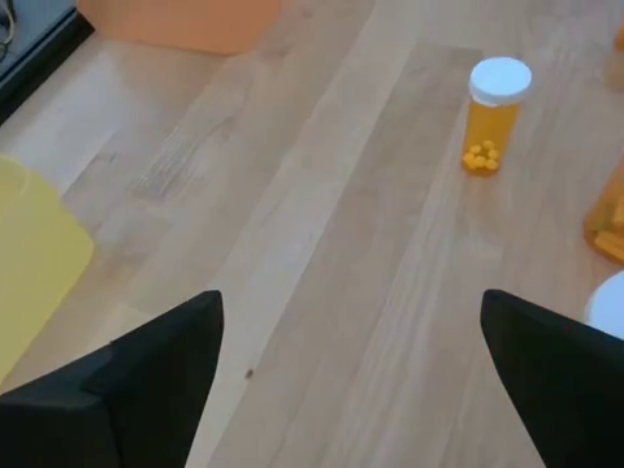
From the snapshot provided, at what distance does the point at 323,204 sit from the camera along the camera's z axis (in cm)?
24.9

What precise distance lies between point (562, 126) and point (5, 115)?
1.363 feet

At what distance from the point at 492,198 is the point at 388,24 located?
0.17 meters

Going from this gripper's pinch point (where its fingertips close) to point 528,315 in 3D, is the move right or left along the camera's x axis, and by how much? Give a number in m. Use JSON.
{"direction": "right", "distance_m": 0.034}

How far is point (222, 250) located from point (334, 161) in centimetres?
8.7

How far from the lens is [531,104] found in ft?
0.85

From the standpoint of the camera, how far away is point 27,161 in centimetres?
31.8

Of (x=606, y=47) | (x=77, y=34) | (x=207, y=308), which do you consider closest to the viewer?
(x=207, y=308)

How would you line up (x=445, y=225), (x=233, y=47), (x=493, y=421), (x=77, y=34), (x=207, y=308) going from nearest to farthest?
1. (x=207, y=308)
2. (x=493, y=421)
3. (x=445, y=225)
4. (x=233, y=47)
5. (x=77, y=34)

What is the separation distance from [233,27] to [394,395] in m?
0.28

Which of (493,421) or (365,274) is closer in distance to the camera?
(493,421)

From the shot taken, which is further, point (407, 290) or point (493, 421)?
point (407, 290)

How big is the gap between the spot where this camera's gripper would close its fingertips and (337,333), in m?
0.10

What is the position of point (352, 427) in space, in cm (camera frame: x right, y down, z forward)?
(1.8, 8.6, 18.5)

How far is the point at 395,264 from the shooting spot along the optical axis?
22.1cm

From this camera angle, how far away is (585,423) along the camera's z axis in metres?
0.07

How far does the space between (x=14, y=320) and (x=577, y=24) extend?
39.5 cm

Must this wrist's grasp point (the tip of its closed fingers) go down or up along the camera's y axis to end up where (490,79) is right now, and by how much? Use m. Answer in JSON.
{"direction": "up", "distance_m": 0.091}

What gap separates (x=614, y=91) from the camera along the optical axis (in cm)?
25.2

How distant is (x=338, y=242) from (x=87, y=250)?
0.15m

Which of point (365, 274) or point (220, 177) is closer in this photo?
point (365, 274)

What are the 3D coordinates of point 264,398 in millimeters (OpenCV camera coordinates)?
(-22, 78, 198)

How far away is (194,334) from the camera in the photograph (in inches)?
3.48

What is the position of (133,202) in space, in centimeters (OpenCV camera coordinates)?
(-11.8, -2.1, 27.8)

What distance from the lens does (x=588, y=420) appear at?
7.1cm

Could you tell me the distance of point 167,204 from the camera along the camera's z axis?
27.1cm

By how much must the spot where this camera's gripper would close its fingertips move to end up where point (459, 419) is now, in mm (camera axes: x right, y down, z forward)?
(52, 59, 69)
